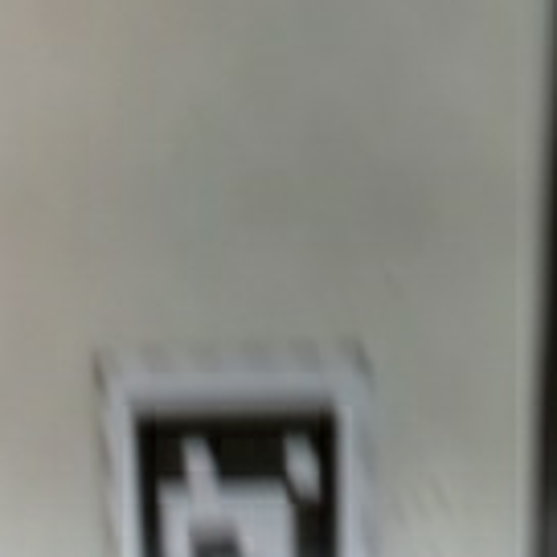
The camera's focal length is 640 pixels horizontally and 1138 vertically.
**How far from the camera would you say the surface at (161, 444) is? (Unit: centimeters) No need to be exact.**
The surface at (161, 444) sits about 6 centimeters away.

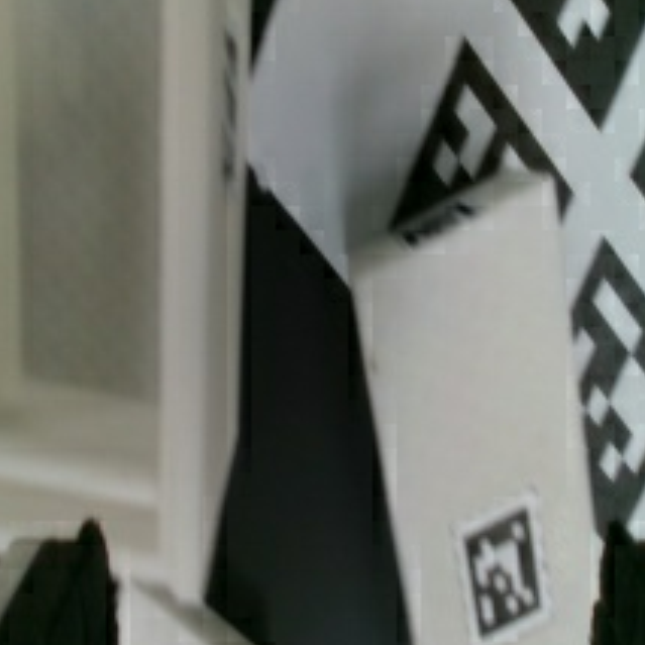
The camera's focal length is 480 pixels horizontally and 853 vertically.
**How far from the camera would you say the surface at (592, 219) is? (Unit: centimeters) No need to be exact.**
The surface at (592, 219) sits about 16 centimeters away.

